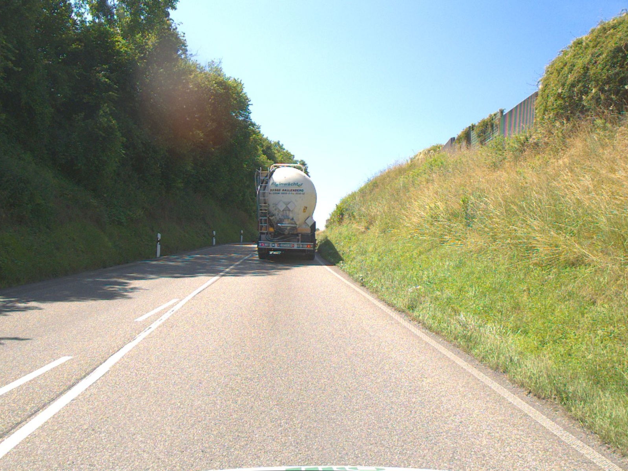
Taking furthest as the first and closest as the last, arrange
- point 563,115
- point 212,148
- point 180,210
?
point 212,148
point 180,210
point 563,115

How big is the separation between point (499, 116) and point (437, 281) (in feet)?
71.0

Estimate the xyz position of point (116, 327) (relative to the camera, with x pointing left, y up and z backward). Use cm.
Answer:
(302, -135, -965)

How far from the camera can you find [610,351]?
717 cm

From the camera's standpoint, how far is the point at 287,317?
11146 millimetres

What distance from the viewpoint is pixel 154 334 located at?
9.22 meters

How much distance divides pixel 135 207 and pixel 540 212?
70.1ft

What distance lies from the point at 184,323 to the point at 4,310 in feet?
11.5

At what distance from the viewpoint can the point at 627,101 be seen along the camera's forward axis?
1861 centimetres

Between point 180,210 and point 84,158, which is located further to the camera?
point 180,210

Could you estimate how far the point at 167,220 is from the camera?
37207 millimetres

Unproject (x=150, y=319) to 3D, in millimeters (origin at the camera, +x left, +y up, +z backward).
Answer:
(2736, -1339, -10542)

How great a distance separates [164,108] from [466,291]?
24.8 m

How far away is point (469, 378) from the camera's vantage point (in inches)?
269

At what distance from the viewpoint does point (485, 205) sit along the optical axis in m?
16.5

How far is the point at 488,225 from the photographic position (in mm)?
15386

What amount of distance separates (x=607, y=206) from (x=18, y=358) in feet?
28.5

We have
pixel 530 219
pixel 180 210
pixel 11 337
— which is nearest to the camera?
pixel 11 337

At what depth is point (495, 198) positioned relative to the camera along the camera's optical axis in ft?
52.6

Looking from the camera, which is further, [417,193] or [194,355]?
[417,193]

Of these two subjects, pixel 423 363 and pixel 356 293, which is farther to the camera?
pixel 356 293

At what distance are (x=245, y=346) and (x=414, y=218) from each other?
1462 cm

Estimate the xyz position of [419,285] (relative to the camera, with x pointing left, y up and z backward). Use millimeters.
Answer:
(-2424, -1101, -14668)
